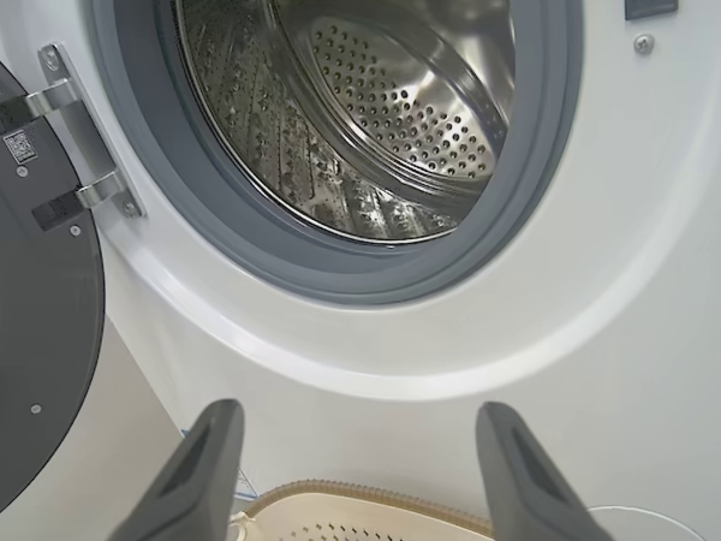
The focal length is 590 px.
Operator: which is nearer, the spot at pixel (476, 84) or the spot at pixel (90, 521)
Robot: The spot at pixel (476, 84)
Operator: Which of these two is further from the camera: the spot at pixel (436, 25), the spot at pixel (560, 60)?
Robot: The spot at pixel (436, 25)
Operator: Measure how far the spot at pixel (620, 29) and the spot at pixel (436, 25) are from each other.
Robot: 38 centimeters
Operator: Need depth of the spot at pixel (156, 192) from the camera.
Robot: 45 centimeters
Operator: Judge whether the spot at pixel (203, 111) lies more than 20 centimeters away from the camera. Reply YES or NO.
Robot: YES
